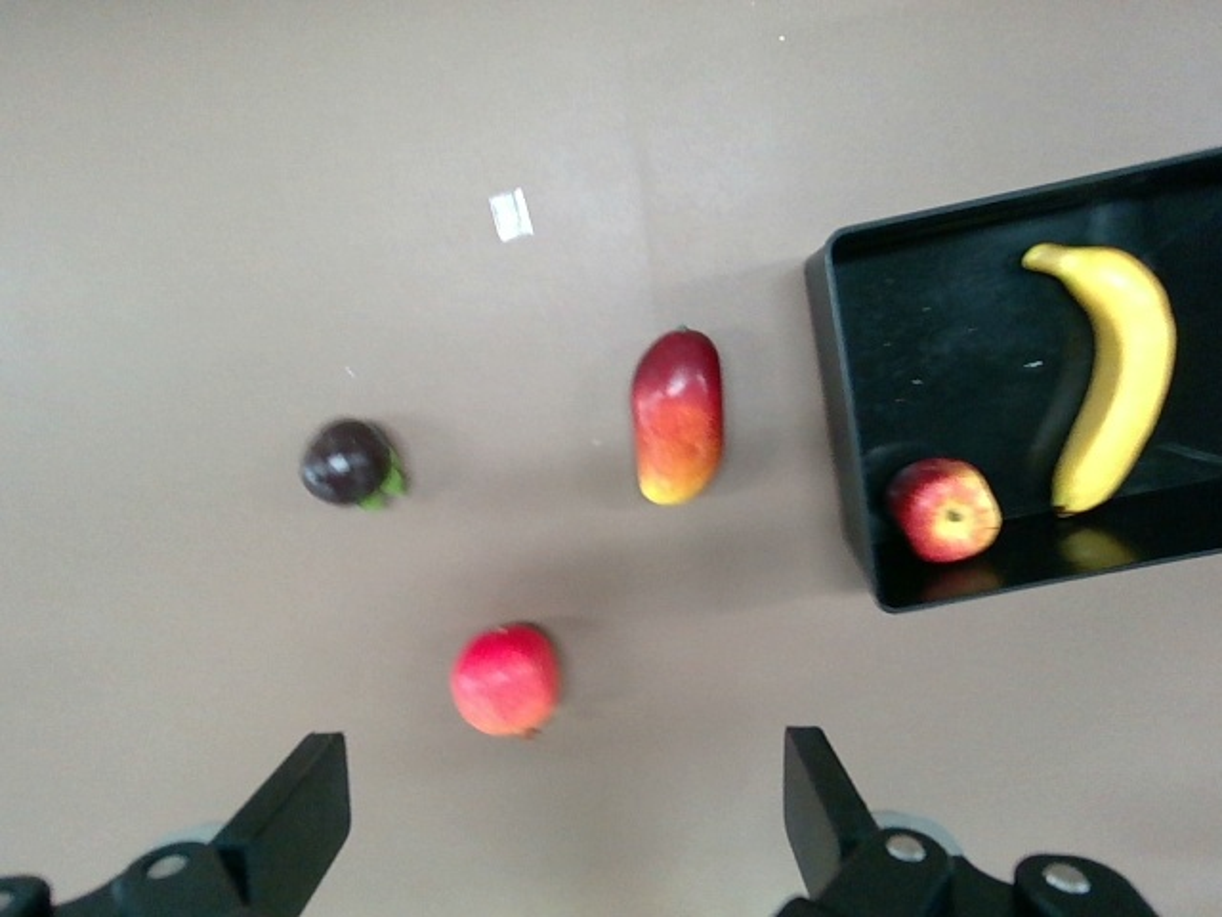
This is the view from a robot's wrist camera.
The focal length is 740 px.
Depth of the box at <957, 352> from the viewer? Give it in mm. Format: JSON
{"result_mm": 530}
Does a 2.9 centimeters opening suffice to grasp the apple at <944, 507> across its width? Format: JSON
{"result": false}
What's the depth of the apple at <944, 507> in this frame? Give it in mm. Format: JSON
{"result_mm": 495}
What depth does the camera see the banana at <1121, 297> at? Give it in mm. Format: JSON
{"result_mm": 485}
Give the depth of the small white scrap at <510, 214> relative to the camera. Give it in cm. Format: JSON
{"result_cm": 51.5}
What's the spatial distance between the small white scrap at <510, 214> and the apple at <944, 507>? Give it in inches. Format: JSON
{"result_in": 14.1}
